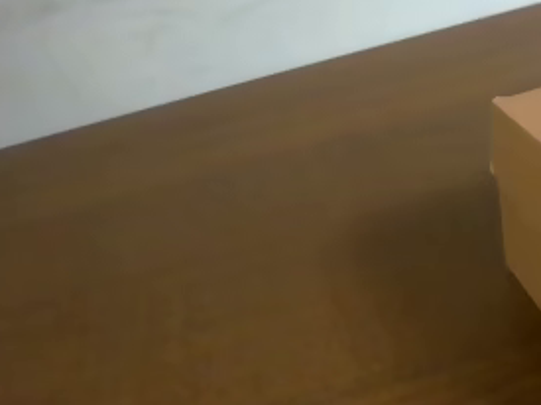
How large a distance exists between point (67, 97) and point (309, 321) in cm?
39.7

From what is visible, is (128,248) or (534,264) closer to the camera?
(534,264)

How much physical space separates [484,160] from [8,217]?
0.37 metres

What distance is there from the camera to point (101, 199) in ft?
1.68

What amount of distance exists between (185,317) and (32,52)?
35.5 cm

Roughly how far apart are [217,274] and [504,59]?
12.37 inches

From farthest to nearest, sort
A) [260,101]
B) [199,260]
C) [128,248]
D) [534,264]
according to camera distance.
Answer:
[260,101], [128,248], [199,260], [534,264]

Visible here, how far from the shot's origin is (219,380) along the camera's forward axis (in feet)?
1.08

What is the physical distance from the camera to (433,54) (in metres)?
0.58

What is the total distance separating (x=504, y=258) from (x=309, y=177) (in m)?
0.16

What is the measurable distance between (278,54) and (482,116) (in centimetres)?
23.2

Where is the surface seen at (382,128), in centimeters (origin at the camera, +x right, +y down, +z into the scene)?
(8.7, -5.7, 49.0)

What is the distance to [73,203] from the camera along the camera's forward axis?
51.9 cm

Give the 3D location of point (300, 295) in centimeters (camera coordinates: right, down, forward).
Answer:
(1.7, 5.2, 36.3)

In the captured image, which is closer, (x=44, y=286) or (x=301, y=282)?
(x=301, y=282)

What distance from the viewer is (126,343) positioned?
37.1cm

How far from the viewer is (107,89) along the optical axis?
2.064 feet

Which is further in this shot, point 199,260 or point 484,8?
point 484,8

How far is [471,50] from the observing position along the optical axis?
0.56m

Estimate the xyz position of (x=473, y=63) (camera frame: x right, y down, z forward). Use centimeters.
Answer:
(17.5, -12.0, 53.9)

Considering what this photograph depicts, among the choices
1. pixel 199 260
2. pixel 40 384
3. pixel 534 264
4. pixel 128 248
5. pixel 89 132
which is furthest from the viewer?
pixel 89 132

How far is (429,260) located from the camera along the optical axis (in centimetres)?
35.9

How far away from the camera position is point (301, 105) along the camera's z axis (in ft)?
1.83
